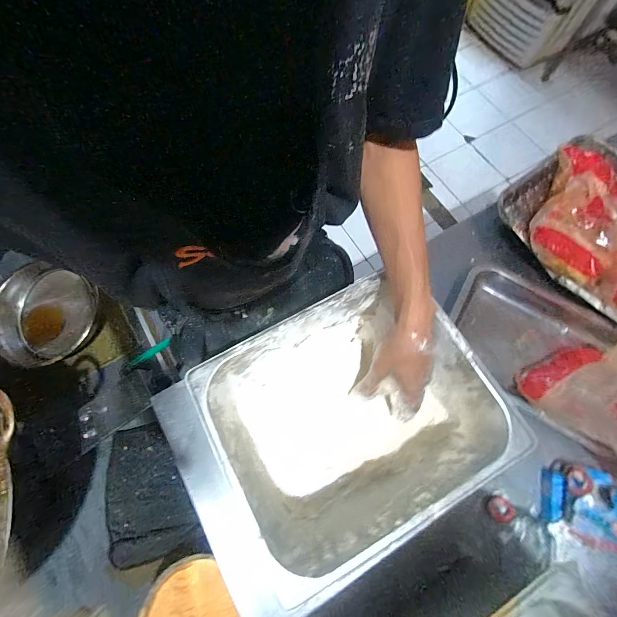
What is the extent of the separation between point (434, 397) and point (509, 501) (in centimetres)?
16.9

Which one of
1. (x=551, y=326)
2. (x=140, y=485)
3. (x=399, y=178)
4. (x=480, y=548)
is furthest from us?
(x=140, y=485)

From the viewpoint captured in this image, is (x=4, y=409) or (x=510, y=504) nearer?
(x=4, y=409)

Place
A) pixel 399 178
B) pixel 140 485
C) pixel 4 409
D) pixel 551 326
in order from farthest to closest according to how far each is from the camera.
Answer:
pixel 140 485, pixel 551 326, pixel 4 409, pixel 399 178

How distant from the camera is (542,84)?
1596 millimetres

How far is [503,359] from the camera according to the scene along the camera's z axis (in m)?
0.53

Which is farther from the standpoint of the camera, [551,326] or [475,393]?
[551,326]

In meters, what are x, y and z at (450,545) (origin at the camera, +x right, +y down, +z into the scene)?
(0.196, 0.329, 0.446)

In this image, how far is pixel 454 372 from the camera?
1.398 ft

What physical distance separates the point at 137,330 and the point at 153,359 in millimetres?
87

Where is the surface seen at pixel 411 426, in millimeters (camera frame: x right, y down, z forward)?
(153, 178, 479)

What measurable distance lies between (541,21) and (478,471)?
6.643ft

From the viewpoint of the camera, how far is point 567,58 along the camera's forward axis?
138.3 cm

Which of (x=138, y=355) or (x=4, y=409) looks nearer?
(x=4, y=409)

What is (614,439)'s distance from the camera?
1.392ft

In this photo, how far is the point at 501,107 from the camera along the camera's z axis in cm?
173.2

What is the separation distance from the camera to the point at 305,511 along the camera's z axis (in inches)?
16.66

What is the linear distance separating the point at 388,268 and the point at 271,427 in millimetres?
297

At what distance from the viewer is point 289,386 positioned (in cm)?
50.9

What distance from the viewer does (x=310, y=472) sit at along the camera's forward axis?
0.46 meters

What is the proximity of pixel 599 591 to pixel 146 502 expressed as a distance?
27.64 inches

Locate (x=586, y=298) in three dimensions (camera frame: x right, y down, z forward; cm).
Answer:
(43.9, -1.8, 52.1)

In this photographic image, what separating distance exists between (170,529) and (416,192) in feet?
2.33
